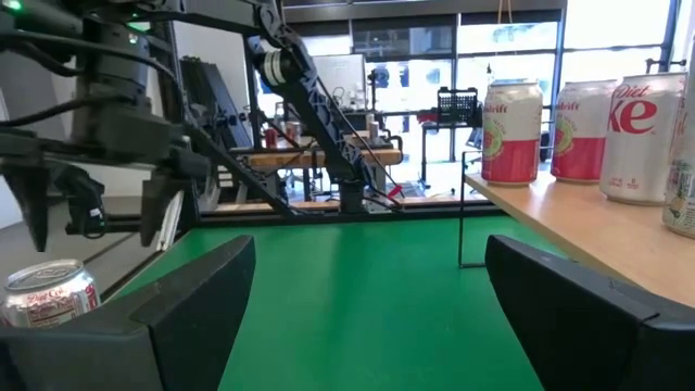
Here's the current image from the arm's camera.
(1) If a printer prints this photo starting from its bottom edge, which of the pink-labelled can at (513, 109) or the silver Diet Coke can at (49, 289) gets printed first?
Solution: The silver Diet Coke can
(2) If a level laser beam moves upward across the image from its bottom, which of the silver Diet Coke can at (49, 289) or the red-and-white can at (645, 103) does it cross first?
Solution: The silver Diet Coke can
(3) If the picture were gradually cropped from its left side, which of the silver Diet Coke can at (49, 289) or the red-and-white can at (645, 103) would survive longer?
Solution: The red-and-white can
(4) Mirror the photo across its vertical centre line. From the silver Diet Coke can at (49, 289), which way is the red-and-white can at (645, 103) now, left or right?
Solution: Left
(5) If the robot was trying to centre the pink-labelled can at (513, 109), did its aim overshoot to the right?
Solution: No
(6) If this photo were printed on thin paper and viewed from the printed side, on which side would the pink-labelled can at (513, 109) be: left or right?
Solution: Right
